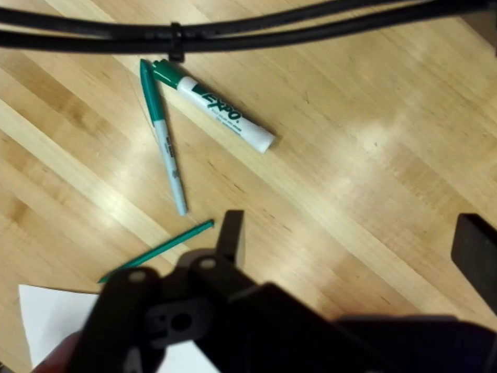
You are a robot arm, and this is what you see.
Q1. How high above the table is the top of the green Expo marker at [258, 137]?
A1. ~1.8 centimetres

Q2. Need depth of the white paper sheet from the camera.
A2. ~43.0 centimetres

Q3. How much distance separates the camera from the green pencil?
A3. ~39.1 centimetres

